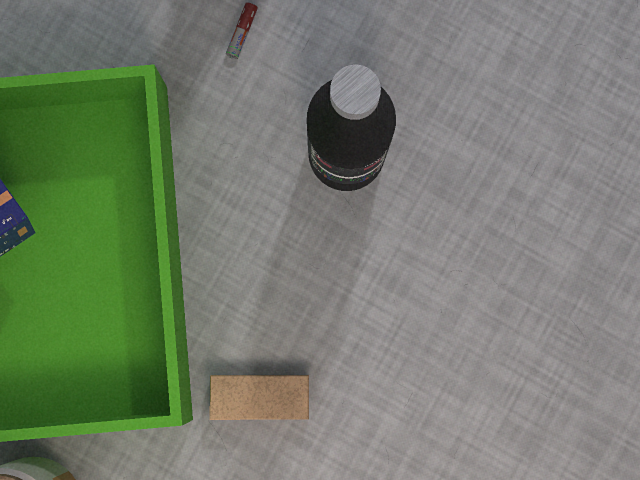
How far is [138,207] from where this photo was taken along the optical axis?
95.1 centimetres

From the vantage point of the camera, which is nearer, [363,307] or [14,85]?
[14,85]

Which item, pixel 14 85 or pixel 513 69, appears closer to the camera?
pixel 14 85

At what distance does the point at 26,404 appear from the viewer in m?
0.94

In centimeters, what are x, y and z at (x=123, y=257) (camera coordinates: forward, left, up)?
(94.8, 15.2, -1.4)

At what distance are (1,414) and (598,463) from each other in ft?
1.50

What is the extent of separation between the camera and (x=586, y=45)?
38.06 inches

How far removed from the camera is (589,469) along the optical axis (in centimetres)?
93.6

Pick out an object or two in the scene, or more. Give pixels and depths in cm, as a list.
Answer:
- box (259, 397): 91.9 cm

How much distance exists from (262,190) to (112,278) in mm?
134

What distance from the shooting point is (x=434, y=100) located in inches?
37.89

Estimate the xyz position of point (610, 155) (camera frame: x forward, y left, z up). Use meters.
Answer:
(0.959, -0.227, 0.066)

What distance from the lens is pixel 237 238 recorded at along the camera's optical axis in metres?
0.95

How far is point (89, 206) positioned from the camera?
3.121 ft

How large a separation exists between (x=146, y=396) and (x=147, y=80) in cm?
24.0

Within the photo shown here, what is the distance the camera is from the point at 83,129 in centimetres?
95.7

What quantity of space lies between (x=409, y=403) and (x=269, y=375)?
0.11 meters
